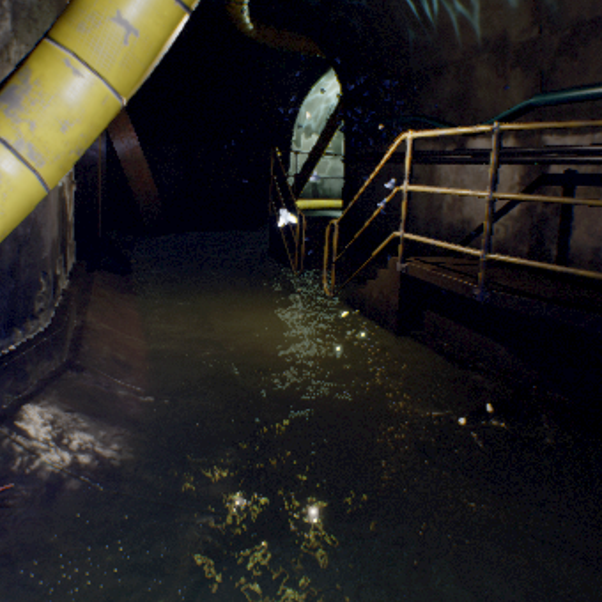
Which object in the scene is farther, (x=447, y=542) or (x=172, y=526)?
(x=447, y=542)

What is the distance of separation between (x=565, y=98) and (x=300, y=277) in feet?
15.5

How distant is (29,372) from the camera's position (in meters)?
3.26

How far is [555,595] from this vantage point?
9.20 feet

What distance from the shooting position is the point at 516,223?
625 cm

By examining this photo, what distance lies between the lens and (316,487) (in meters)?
3.46

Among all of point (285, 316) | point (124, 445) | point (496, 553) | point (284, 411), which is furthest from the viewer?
point (285, 316)

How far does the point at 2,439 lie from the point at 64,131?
1.60m

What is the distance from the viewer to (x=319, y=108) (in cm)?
1882

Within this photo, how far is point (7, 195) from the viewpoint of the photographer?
2.00m

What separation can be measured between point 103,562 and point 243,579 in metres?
0.63

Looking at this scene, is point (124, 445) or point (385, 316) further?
point (385, 316)

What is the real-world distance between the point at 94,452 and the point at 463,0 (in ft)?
19.9

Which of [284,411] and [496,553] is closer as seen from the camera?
[496,553]

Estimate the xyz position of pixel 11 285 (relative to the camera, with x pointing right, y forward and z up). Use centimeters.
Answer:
(-169, 314, 9)

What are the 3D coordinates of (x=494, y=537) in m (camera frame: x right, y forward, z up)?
(0.97, 3.18, -1.19)

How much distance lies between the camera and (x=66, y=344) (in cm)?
390

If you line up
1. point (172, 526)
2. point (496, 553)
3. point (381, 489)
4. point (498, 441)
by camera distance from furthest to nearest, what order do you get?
point (498, 441)
point (381, 489)
point (496, 553)
point (172, 526)

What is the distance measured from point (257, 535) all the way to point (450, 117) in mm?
5891

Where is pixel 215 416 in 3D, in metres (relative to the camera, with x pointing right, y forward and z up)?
(-0.61, 3.91, -0.77)

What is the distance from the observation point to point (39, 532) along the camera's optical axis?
2.48 m

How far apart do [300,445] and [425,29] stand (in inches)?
226

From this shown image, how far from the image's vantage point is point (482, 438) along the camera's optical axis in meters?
3.92
